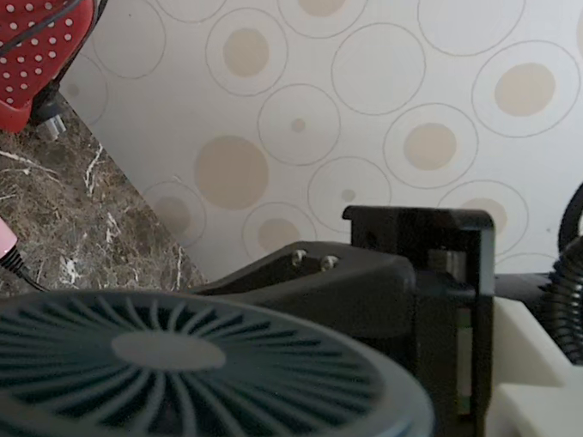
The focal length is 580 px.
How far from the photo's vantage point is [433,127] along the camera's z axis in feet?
2.53

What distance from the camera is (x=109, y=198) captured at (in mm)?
686

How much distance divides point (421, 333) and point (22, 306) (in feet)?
0.43

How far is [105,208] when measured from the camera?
673 millimetres

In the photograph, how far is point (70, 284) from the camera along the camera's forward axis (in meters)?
0.56

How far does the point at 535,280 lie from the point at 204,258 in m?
0.68

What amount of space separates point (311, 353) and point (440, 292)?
0.11 m

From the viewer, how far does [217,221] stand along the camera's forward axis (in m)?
0.85

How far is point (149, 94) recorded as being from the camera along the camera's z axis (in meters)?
0.77

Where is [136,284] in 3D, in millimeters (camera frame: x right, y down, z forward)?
(-185, 73, 656)

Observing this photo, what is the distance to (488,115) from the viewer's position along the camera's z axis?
76.2 cm

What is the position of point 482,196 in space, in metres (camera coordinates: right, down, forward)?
(0.221, -0.027, 0.805)

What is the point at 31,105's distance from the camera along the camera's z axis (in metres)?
0.60

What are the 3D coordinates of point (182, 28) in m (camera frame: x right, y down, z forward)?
(-0.145, -0.231, 0.733)

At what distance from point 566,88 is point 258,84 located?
1.117ft

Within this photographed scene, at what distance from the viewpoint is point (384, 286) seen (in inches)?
7.02

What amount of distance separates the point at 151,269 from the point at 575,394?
2.000 ft
